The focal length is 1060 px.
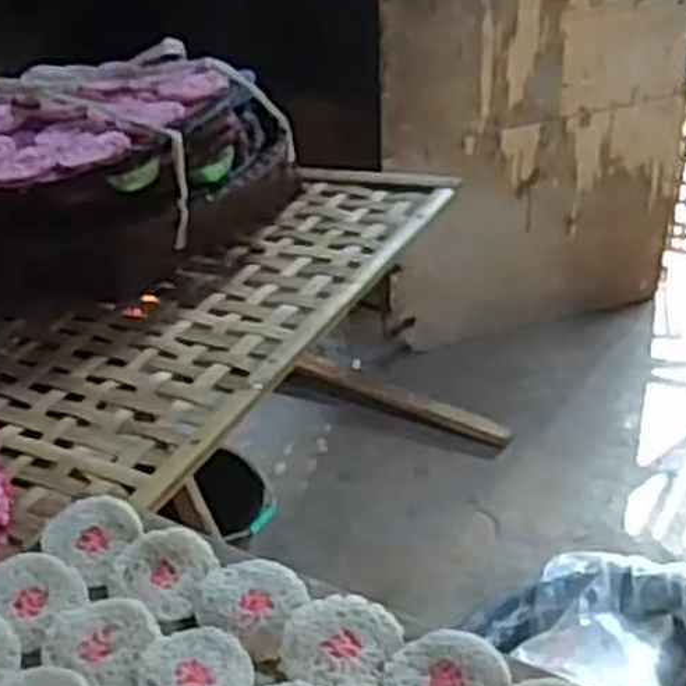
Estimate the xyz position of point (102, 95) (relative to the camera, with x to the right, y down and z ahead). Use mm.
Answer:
(-274, -279, 1220)

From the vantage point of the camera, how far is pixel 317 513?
1998 mm

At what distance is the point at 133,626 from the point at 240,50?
2208 mm

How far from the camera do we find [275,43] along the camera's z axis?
267.8 cm

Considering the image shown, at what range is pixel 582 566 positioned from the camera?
160.5cm

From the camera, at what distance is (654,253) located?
8.098 feet

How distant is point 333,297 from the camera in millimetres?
1042

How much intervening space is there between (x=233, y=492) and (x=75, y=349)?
76.6 centimetres

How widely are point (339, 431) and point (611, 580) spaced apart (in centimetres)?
80.1

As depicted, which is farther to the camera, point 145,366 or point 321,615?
point 145,366

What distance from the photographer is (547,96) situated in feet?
7.258

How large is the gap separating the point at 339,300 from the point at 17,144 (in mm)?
397

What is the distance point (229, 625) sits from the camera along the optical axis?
69.9 centimetres

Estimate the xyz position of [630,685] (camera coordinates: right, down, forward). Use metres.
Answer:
(0.418, 0.500, 1.543)

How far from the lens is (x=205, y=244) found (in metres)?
1.122

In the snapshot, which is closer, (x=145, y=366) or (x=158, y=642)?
(x=158, y=642)

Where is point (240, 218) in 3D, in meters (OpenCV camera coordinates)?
(-0.111, -0.132, 1.152)

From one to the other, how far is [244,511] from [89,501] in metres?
0.964

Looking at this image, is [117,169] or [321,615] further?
[117,169]

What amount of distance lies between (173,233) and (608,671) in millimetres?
941

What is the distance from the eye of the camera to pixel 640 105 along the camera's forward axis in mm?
2285
